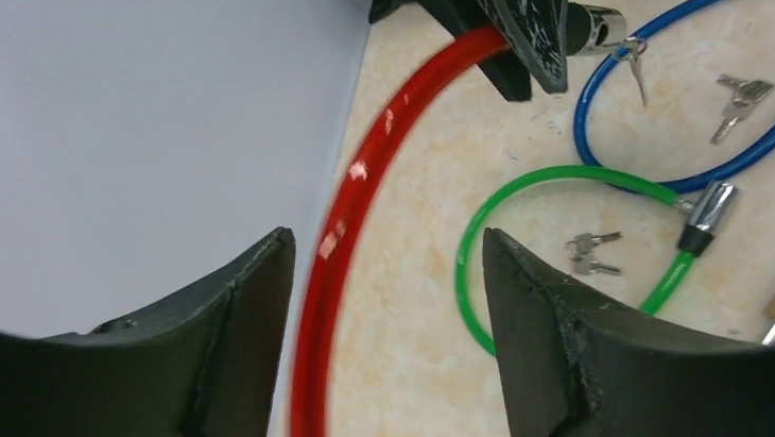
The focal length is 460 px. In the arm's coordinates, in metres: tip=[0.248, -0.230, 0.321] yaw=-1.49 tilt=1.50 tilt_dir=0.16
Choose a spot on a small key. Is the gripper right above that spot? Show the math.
Small key: pixel (751, 90)
Where the gripper would land: (715, 370)
Offset right in the picture ~ 0.098 m
Offset up in the picture ~ 0.194 m
Picture right, in the arm's axes = (cos(yaw), sin(yaw)) = (cos(-1.49), sin(-1.49)) = (0.081, -0.997)
Picture up, in the arm's axes = (-sin(yaw), cos(yaw)) = (0.997, 0.081)
Move = offset right * picture right + offset up * picture up = 0.098 * (0.081, -0.997) + 0.194 * (0.997, 0.081) = (0.201, -0.082) m
Goal = tip + move = (0.248, -0.230) + (0.201, -0.082) = (0.449, -0.312) m
Distance to move = sqrt(0.201**2 + (-0.082)**2) = 0.217 m
Lined up (within 0.02 m)? 0.217 >= 0.02, so no
